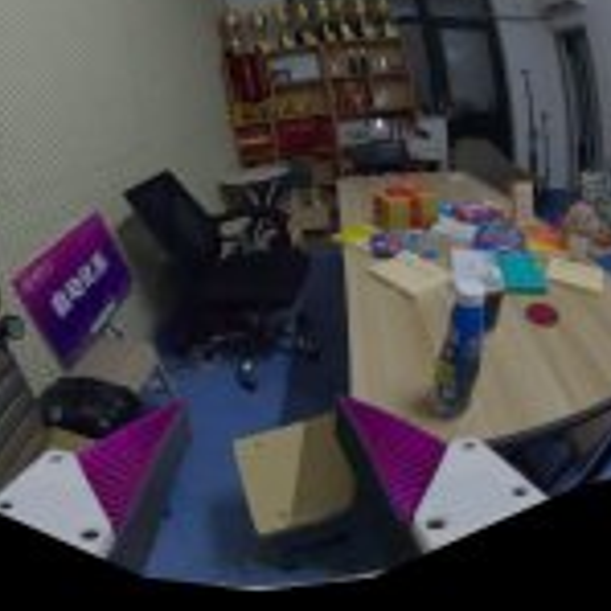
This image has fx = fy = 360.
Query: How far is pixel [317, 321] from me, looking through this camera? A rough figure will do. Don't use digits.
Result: seven feet
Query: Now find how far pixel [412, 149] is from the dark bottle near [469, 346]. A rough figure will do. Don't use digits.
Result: ten feet
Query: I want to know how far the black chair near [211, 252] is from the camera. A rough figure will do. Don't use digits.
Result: six feet
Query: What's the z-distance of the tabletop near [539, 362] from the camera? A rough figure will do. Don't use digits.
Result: two feet
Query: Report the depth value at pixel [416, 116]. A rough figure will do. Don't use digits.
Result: ten feet
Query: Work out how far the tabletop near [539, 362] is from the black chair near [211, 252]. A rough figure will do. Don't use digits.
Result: five feet
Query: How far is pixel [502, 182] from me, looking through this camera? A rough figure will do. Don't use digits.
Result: nine feet
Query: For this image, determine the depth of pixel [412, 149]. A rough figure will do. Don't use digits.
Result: ten feet
